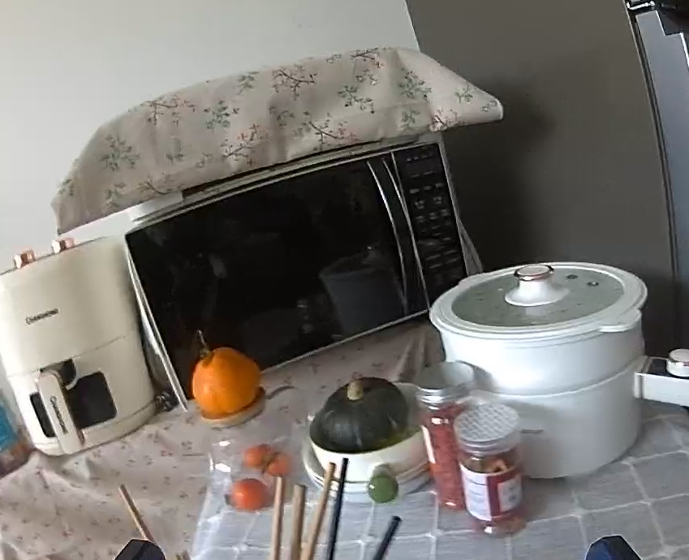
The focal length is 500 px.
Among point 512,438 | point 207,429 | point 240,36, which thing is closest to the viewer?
point 512,438

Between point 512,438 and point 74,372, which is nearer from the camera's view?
point 512,438

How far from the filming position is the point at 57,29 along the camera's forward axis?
0.784 meters

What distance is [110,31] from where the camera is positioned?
2.687 ft

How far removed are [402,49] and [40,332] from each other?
627mm

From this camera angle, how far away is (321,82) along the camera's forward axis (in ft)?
2.032

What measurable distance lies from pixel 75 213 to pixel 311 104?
313 mm

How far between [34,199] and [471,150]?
2.732ft

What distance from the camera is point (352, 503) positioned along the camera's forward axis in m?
0.519

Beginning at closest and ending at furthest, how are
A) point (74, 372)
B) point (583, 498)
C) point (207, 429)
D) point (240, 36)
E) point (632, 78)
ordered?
1. point (583, 498)
2. point (632, 78)
3. point (74, 372)
4. point (207, 429)
5. point (240, 36)

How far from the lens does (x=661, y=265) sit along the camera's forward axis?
0.579 meters

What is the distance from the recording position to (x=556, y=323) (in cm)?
42.1

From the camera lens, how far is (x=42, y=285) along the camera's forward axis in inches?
23.89

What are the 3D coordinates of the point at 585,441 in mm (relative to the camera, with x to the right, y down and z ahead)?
(238, 151, 432)

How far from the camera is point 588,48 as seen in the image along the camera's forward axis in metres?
0.581

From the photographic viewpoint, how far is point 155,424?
2.239 ft

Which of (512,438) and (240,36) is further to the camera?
(240,36)

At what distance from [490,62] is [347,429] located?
66.0 centimetres

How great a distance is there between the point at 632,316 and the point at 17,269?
29.68 inches

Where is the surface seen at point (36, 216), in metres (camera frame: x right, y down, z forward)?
(-0.576, -0.153, 0.815)

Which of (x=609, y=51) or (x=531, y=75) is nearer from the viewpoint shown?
(x=609, y=51)

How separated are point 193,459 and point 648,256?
0.714 metres

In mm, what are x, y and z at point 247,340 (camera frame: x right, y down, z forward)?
(-129, 78, 656)
